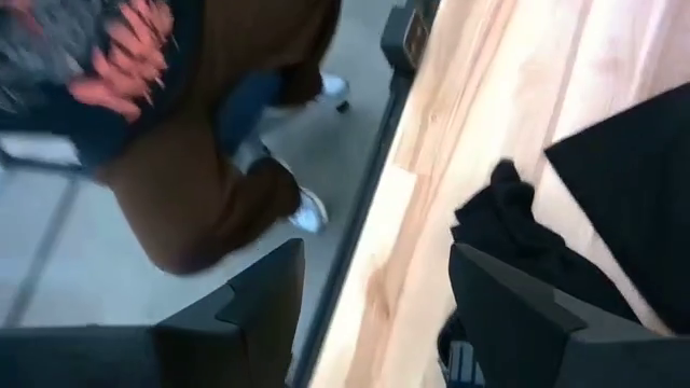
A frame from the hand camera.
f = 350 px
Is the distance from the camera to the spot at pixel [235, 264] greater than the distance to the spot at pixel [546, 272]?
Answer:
yes
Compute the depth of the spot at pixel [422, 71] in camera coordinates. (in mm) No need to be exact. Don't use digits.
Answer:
three hundred sixty-two millimetres
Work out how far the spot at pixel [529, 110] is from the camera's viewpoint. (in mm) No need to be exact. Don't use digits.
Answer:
three hundred nine millimetres
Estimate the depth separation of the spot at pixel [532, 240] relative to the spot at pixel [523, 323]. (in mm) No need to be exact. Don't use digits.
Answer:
one hundred eighty-four millimetres
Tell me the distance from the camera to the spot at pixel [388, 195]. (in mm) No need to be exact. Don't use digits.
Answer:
three hundred forty-five millimetres
